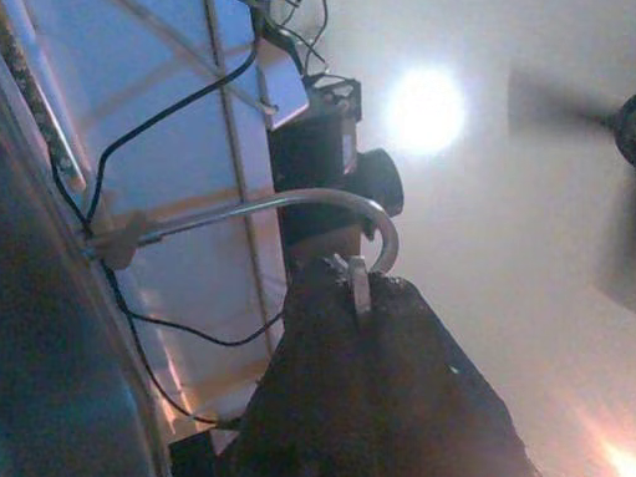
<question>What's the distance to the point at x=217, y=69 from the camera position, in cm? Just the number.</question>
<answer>51.1</answer>
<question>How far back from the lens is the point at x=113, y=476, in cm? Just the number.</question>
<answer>54.3</answer>
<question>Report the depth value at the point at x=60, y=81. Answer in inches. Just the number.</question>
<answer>18.5</answer>
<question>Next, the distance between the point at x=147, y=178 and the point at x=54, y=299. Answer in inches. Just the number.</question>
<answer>6.3</answer>
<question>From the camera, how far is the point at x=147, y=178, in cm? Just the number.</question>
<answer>54.8</answer>
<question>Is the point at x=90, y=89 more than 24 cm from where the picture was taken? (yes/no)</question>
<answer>Yes</answer>
